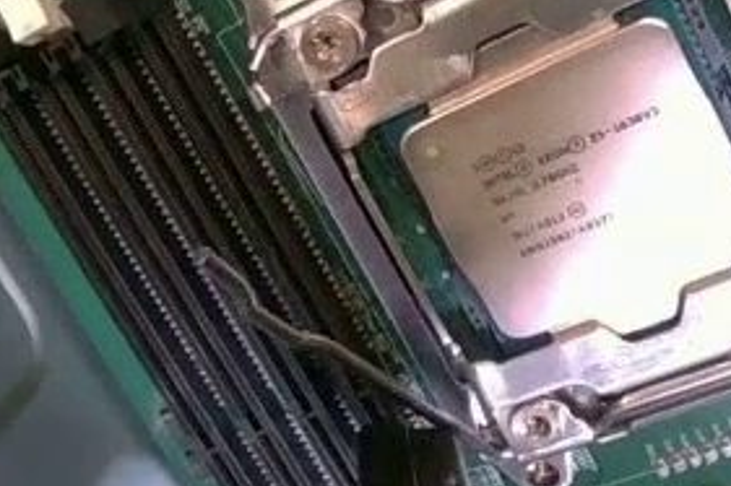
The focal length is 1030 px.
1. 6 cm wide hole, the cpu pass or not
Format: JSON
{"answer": true}
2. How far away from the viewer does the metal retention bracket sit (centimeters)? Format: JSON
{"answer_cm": 15.0}
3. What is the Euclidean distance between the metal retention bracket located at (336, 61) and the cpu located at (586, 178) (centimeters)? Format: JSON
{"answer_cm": 4.0}
